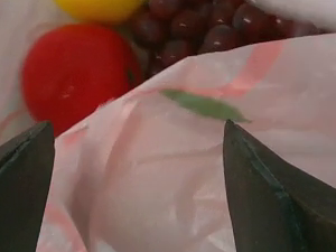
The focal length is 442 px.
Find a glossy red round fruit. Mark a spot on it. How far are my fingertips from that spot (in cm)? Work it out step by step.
Where the fingertips would meet: pixel (136, 135), depth ≈ 14.9 cm
Glossy red round fruit: pixel (77, 75), depth ≈ 25.3 cm
Forward = object depth − fingertip depth = 25.3 − 14.9 = 10.4 cm
Right of the fingertips ≈ -3.7 cm
Down from the fingertips ≈ -2.1 cm
Total distance = √(forward² + right² + down²) = √(10.4² + (-3.7)² + (-2.1)²) = 11.2 cm
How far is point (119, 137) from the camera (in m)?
0.18
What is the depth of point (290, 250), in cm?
7.7
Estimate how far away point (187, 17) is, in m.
0.26
